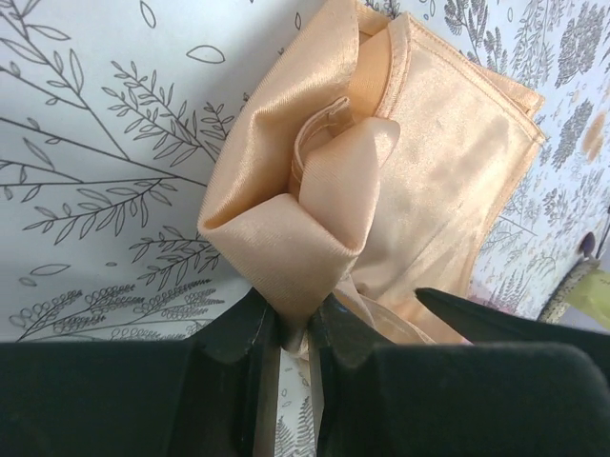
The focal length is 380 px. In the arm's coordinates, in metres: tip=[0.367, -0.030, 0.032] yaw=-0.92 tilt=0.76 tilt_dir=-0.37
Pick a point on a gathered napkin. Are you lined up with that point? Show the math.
Gathered napkin: pixel (376, 156)
Going straight down, the gripper lands at: (271, 260)
Error right in the image ~ 0.018 m
Error up in the image ~ 0.050 m
Image right, in the arm's axes = (cos(yaw), sin(yaw)) = (cos(-0.92), sin(-0.92)) = (0.606, -0.796)
Image up, in the arm's axes = (-sin(yaw), cos(yaw)) = (0.796, 0.606)
Move = error right * image right + error up * image up = 0.018 * (0.606, -0.796) + 0.050 * (0.796, 0.606) = (0.051, 0.016) m
New position = tip + move = (0.367, -0.030) + (0.051, 0.016) = (0.418, -0.014) m
Distance to move = sqrt(0.051**2 + 0.016**2) = 0.053 m
Lined up (within 0.02 m)? 0.053 >= 0.02, so no
